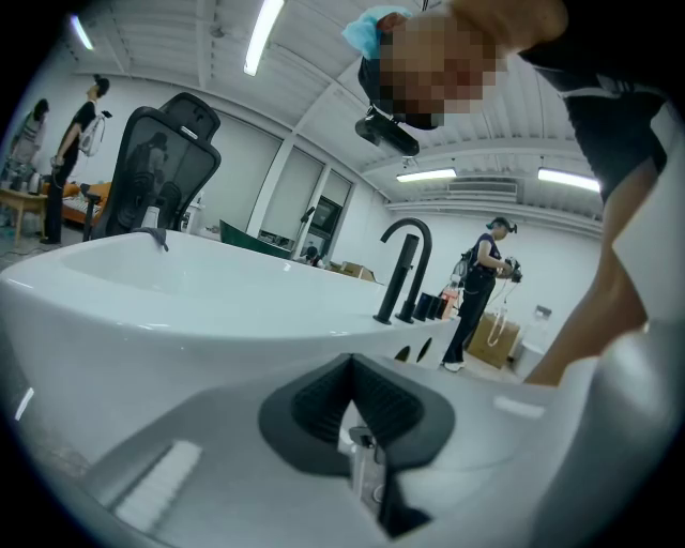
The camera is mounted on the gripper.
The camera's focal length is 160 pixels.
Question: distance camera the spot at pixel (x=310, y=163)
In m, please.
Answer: 2.89 meters.

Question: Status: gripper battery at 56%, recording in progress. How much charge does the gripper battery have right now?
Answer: The gripper battery is at 56%.

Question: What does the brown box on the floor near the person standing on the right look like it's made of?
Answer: It looks like it's made of cardboard.

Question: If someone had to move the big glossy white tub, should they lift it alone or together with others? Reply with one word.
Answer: Together

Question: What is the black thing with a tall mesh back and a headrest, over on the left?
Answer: An office chair

